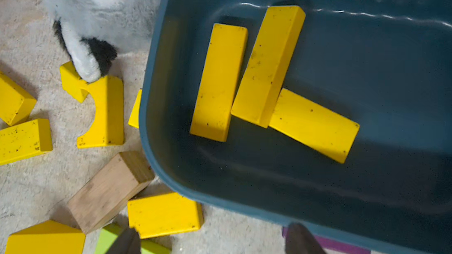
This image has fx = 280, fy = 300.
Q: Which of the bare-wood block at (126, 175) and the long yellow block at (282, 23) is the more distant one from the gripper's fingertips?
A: long yellow block
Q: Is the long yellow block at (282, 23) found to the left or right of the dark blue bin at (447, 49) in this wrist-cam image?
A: left
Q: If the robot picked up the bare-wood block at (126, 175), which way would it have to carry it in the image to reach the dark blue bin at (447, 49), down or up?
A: up
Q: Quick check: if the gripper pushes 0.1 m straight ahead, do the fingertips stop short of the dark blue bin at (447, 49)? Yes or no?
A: yes
